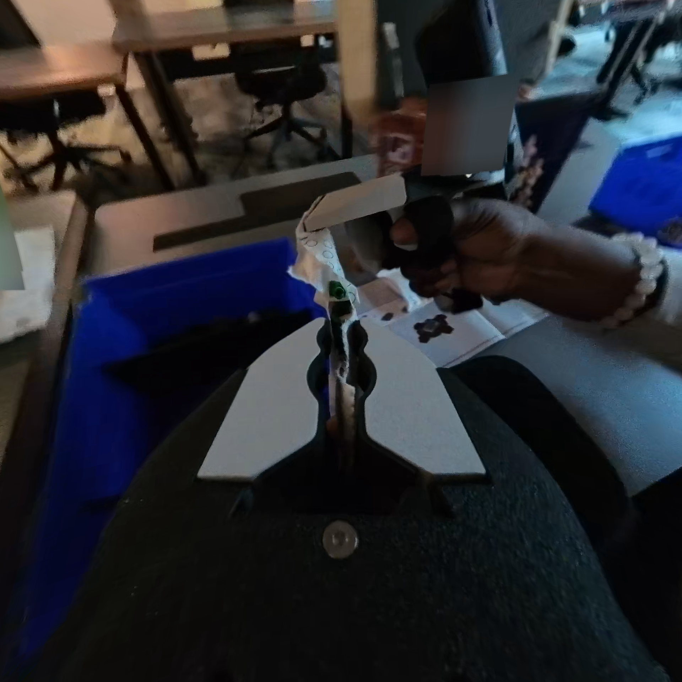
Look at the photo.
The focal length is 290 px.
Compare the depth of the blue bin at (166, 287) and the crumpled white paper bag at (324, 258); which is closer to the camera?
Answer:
Closer: the crumpled white paper bag
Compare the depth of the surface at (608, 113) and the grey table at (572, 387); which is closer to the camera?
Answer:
Closer: the grey table at (572, 387)
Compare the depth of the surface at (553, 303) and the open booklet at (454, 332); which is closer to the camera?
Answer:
Closer: the surface at (553, 303)
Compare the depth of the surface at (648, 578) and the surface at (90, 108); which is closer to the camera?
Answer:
Closer: the surface at (648, 578)
